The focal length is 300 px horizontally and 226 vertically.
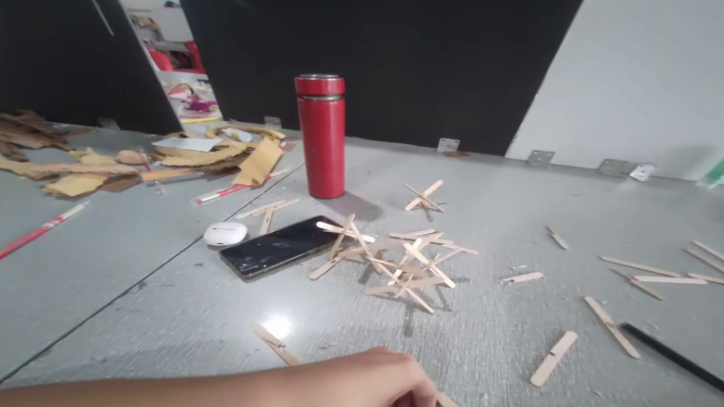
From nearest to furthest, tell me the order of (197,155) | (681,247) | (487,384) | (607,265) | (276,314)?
(487,384), (276,314), (607,265), (681,247), (197,155)

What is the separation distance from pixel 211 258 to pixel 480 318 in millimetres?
337

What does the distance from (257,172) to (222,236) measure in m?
0.235

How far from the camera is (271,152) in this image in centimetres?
67.9

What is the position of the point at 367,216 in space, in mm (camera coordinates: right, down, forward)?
(9, 30, 494)

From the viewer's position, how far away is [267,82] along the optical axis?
84.7 centimetres

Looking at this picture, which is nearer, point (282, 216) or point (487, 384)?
point (487, 384)

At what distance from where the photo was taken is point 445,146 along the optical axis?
31.75 inches

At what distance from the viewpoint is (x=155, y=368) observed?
0.234 metres

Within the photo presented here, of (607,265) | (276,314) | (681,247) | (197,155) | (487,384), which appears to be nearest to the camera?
(487,384)

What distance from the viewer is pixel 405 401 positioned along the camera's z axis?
19.7 cm

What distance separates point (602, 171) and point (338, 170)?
638 millimetres

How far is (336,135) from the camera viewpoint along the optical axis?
485 millimetres

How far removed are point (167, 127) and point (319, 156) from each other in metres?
0.518

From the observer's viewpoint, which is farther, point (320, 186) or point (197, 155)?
point (197, 155)

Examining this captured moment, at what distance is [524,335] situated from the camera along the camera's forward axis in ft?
0.913

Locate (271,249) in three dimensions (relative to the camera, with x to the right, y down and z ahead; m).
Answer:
(-0.121, 0.082, 0.395)

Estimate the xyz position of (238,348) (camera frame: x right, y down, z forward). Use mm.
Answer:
(-117, 179, 254)

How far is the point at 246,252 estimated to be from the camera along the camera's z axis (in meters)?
0.389

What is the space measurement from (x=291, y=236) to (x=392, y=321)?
0.213 meters

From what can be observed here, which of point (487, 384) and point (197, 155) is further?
point (197, 155)

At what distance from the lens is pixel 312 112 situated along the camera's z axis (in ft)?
1.489

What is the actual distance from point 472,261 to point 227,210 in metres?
0.387
